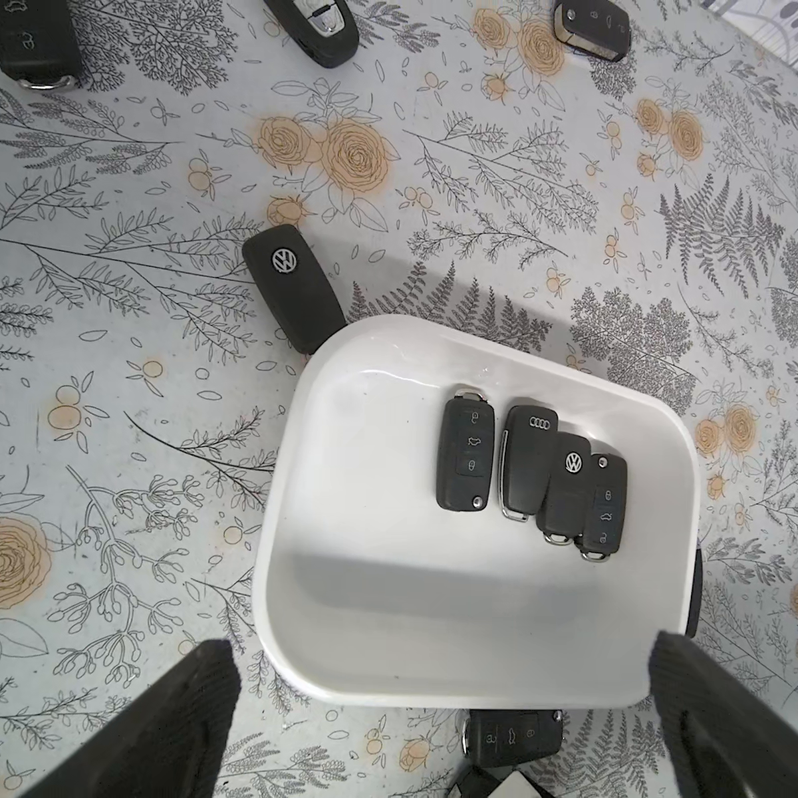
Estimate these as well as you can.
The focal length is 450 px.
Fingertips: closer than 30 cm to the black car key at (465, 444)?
yes

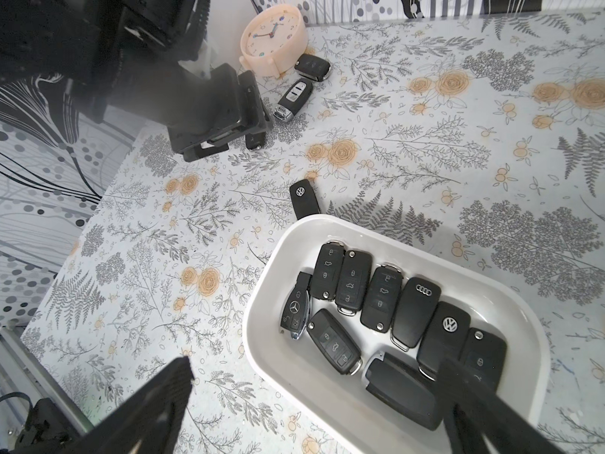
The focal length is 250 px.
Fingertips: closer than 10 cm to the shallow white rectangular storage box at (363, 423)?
no

